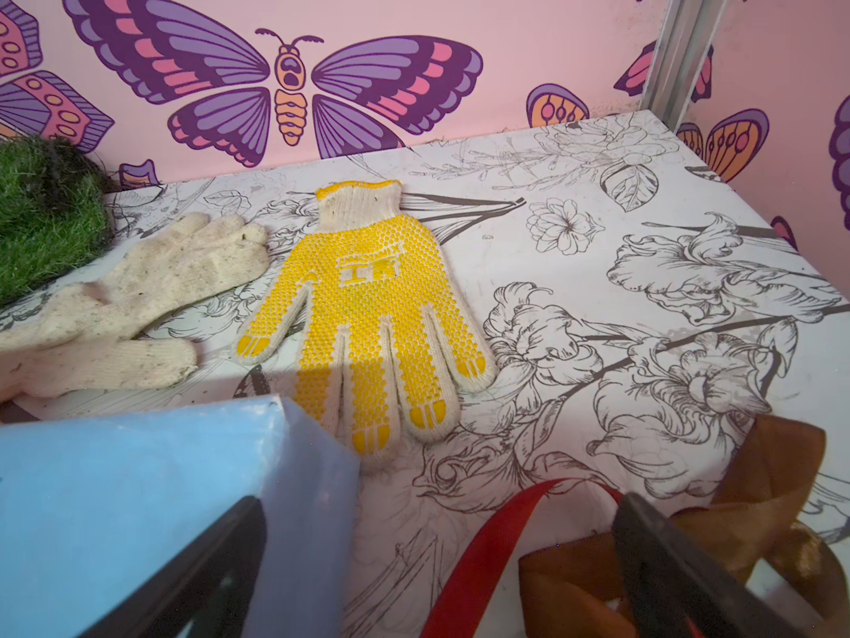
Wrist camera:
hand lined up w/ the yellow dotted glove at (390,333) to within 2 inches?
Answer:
yes
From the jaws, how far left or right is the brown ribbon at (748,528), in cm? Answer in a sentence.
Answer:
With respect to the gripper tips, the lateral displacement of the brown ribbon at (748,528) is 11.7 centimeters right.
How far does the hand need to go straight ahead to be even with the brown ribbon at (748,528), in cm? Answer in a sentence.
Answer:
The axial distance from the jaws to the brown ribbon at (748,528) is 2.5 centimeters.
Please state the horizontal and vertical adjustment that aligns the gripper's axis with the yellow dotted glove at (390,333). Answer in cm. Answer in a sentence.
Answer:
The sideways and vertical offset from the gripper's axis to the yellow dotted glove at (390,333) is 3.1 centimeters left and 2.4 centimeters down.
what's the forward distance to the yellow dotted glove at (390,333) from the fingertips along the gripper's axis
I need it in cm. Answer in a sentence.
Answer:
The remaining forward travel before the fingers are even with the yellow dotted glove at (390,333) is 13.4 centimeters.
